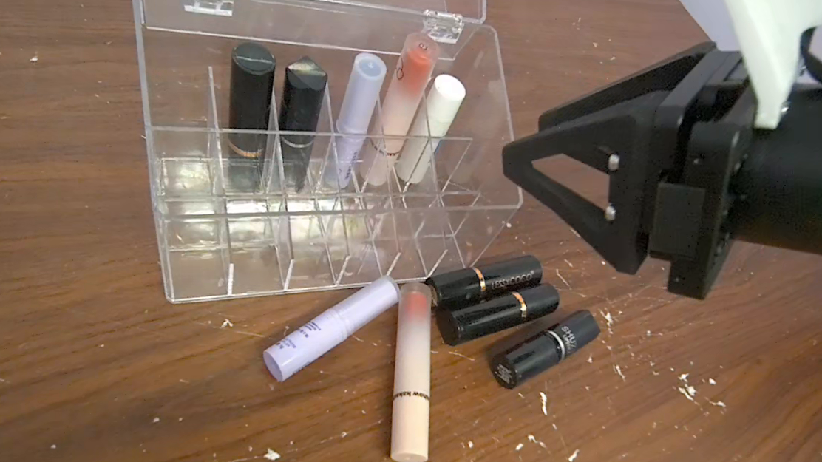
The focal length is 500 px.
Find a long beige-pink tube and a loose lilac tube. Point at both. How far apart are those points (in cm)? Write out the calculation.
Long beige-pink tube: at (411, 378), depth ≈ 25.8 cm
Loose lilac tube: at (331, 328), depth ≈ 25.6 cm
Offset across the image ≈ 4.7 cm
Depth offset = 25.8 − 25.6 = 0.2 cm
Total distance = √(offset across the image² + depth offset²) = √(4.7² + 0.2²) = 4.7 cm
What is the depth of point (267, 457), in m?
0.234
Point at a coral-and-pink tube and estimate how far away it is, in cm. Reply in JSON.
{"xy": [400, 110], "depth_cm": 29.7}
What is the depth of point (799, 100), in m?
0.171
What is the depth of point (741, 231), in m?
0.193
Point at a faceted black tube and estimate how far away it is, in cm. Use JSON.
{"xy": [304, 117], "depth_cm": 26.1}
